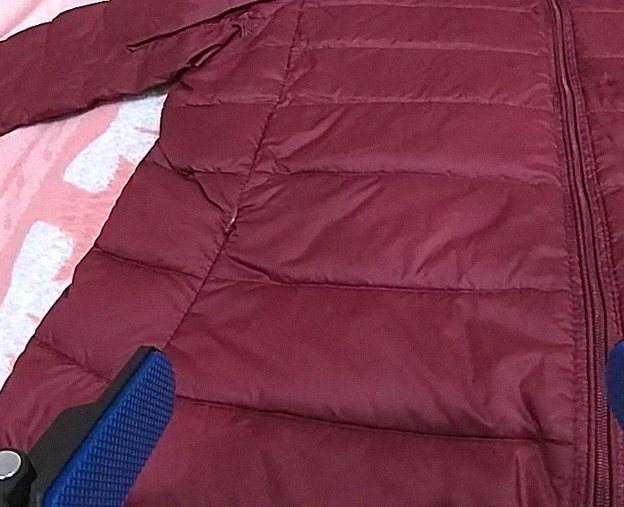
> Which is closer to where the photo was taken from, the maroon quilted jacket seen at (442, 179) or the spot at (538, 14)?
The nearer one is the maroon quilted jacket seen at (442, 179).
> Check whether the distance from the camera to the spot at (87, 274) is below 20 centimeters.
no
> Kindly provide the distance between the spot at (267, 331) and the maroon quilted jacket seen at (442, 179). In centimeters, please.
approx 11.1 centimeters
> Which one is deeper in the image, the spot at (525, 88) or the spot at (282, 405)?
The spot at (525, 88), by depth.
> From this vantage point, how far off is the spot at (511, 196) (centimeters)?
24.5 centimeters from the camera.
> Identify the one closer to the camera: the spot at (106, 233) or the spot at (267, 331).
Closer: the spot at (267, 331)
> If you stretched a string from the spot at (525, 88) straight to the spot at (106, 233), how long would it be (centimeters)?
~25.2 centimeters
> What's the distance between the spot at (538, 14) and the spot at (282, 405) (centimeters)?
The distance is about 31.4 centimeters.
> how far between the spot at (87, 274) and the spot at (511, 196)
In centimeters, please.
Straight line: 21.6 centimeters.
